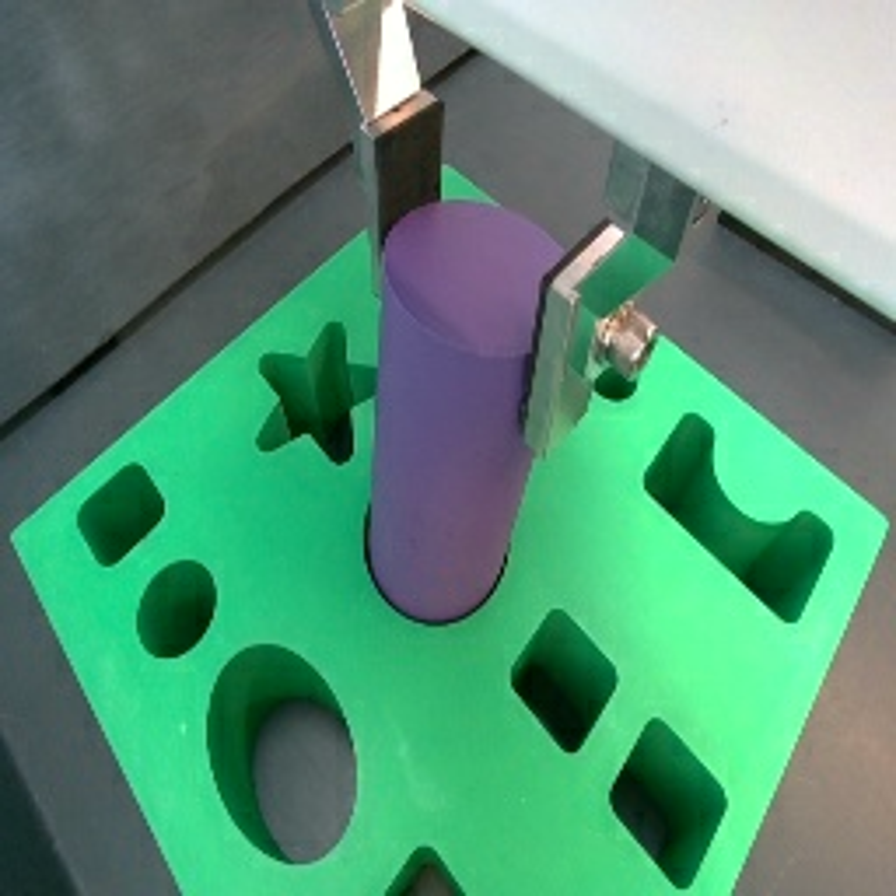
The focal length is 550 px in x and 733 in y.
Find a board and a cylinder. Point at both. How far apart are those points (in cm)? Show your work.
Board: at (208, 526), depth ≈ 19.8 cm
Cylinder: at (439, 456), depth ≈ 14.5 cm
Gap across the image ≈ 8.6 cm
Depth gap = 19.8 − 14.5 = 5.3 cm
Distance = √(gap across the image² + depth gap²) = √(8.6² + 5.3²) = 10.1 cm
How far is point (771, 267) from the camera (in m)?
0.328
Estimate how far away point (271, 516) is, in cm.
20.0
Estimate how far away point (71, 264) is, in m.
0.287
